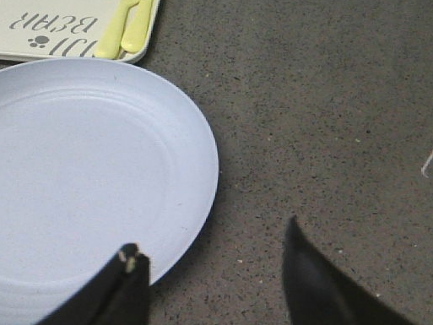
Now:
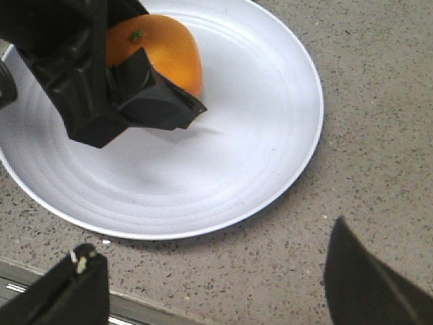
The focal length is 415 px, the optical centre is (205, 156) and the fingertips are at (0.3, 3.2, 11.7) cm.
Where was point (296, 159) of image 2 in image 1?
[200, 210]
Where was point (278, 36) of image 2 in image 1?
[170, 95]
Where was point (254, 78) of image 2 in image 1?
[152, 137]
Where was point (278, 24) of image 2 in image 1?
[167, 85]
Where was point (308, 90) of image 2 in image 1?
[203, 141]
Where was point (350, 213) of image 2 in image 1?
[264, 251]
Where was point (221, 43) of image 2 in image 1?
[116, 110]
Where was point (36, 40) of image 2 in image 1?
out of view
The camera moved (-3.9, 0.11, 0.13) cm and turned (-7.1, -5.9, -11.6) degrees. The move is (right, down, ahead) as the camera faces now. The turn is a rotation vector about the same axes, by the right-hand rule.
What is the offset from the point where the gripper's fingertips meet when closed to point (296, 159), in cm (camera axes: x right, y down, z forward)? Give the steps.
Same point in image 1: (200, 210)
Lens distortion: small
With the camera's turn undone = (200, 210) rotated by (7.1, 5.9, 11.6) degrees = (237, 161)
Parallax in x = 237 − 296 = -59 px
Pixels from centre = 237 − 205 = 32 px
Depth = (focal length × move right − pixels from centre × move ahead) ÷ parallax = (415 × (-3.9) − 32 × 0.13) ÷ (-59) = (-1618.5 − 4.16) ÷ (-59) = -1622.66 ÷ (-59) = 27.5 cm
Right of the camera = (x − centre x) × depth ÷ focal length = (296 − 205) × 27.5 ÷ 415 = 6.0 cm
Down from the camera = (y − centre y) × depth ÷ focal length = (159 − 156) × 27.5 ÷ 415 = 0.2 cm
Offset = (right, down, depth) − fingertips = (6.0, 0.2, 27.5) − (0.3, 3.2, 11.7) = (5.7, -3.0, 15.8) cm
Is that point where the fingertips would close? no
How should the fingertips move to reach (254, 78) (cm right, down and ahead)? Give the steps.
Same point in image 1: (152, 137)
Lens distortion: small
With the camera's turn undone = (152, 137) rotated by (7.1, 5.9, 11.6) degrees = (204, 79)
Parallax in x = 204 − 254 = -50 px
Pixels from centre = 204 − 205 = -1 px
Depth = (focal length × move right − pixels from centre × move ahead) ÷ parallax = (415 × (-3.9) − (-1) × 0.13) ÷ (-50) = (-1618.5 − (-0.13)) ÷ (-50) = -1618.37 ÷ (-50) = 32.4 cm
Right of the camera = (x − centre x) × depth ÷ focal length = (254 − 205) × 32.4 ÷ 415 = 3.8 cm
Down from the camera = (y − centre y) × depth ÷ focal length = (78 − 156) × 32.4 ÷ 415 = -6.1 cm
Offset = (right, down, depth) − fingertips = (3.8, -6.1, 32.4) − (0.3, 3.2, 11.7) = (3.5, -9.3, 20.7) cm
Is that point where the fingertips would close? no
